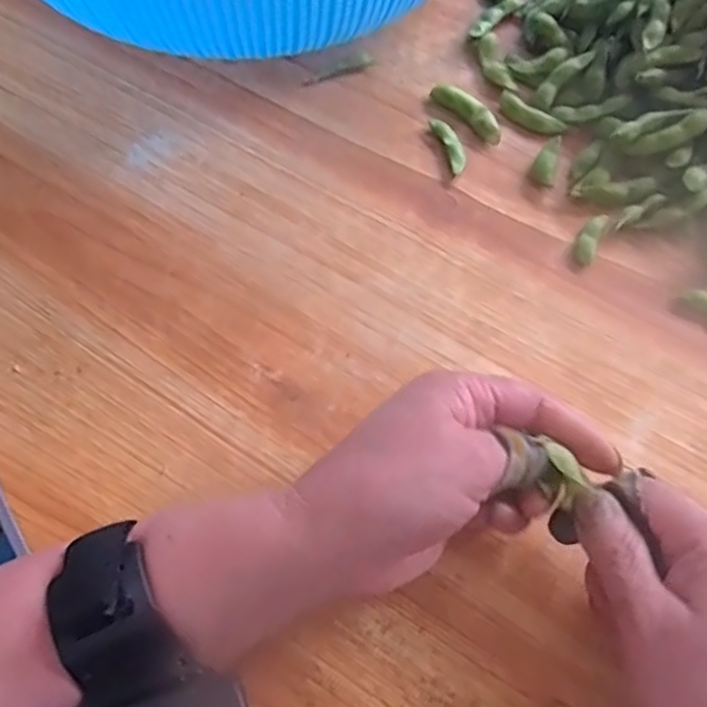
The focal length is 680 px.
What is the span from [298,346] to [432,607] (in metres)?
0.14

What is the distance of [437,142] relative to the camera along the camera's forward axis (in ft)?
1.37

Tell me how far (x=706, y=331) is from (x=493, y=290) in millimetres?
115

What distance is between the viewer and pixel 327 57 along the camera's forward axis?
441 millimetres

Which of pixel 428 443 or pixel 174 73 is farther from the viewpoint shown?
pixel 174 73

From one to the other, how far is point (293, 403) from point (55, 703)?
162 mm

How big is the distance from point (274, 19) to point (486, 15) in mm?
162

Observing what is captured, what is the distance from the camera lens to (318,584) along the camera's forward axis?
0.847 ft

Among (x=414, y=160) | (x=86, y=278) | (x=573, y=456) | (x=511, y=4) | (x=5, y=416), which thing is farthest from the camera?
(x=511, y=4)

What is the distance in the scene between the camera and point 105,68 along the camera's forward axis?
43.4 centimetres

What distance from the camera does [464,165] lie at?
410 mm

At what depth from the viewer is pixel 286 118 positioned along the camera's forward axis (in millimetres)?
427

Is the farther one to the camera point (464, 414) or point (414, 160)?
point (414, 160)

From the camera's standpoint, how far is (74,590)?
0.24 metres

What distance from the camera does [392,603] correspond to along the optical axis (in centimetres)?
30.4

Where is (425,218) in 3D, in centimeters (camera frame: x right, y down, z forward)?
(4.2, -7.8, 39.6)

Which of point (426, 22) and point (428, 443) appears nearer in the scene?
point (428, 443)

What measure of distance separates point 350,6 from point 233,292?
0.18 meters

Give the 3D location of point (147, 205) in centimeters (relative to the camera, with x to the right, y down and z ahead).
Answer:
(-11.8, -8.5, 39.4)

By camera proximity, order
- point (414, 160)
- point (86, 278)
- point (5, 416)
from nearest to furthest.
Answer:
point (5, 416), point (86, 278), point (414, 160)

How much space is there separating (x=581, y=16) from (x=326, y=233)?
225 mm

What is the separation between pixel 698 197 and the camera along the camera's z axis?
0.38 metres

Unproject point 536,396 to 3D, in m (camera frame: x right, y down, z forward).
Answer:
(0.076, 0.018, 0.286)
